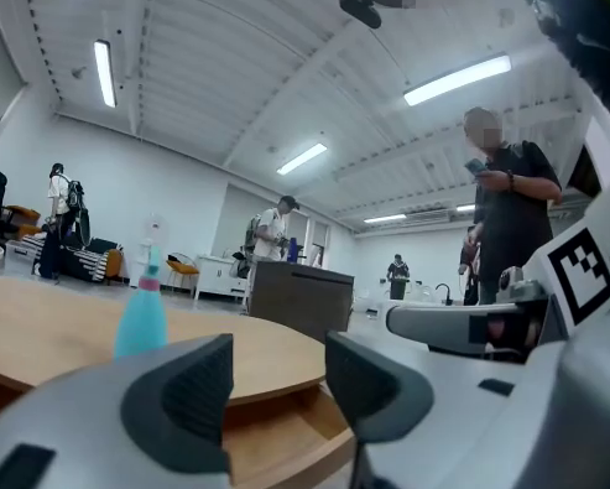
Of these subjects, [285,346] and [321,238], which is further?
[321,238]

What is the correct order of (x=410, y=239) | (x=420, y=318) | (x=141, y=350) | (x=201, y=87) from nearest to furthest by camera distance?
(x=420, y=318) < (x=141, y=350) < (x=201, y=87) < (x=410, y=239)

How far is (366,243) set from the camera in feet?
19.224

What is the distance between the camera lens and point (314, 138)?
2.675 m

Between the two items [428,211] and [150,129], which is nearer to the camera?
[150,129]

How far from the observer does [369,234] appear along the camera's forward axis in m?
5.511

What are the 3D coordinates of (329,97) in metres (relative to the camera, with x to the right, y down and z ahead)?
(0.348, -1.775, 1.930)

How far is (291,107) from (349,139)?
0.997m

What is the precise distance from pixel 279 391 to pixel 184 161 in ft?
13.030

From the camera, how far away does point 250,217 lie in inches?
155.67

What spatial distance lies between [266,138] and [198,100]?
46.56 inches

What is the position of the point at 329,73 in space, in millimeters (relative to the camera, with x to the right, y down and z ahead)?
(325, -1833, 1608)

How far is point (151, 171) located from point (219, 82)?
2.024 meters

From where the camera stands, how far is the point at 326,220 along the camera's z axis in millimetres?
5290

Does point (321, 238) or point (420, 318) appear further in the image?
point (321, 238)

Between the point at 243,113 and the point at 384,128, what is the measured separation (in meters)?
1.983

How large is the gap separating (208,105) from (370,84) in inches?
83.64

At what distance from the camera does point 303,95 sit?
1.941 meters

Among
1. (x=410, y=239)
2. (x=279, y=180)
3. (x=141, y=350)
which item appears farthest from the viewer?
(x=410, y=239)

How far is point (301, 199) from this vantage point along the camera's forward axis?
473.3 cm

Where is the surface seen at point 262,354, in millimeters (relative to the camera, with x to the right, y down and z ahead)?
(-86, 241, 364)

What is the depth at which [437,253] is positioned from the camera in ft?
14.346

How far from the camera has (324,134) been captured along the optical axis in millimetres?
2576
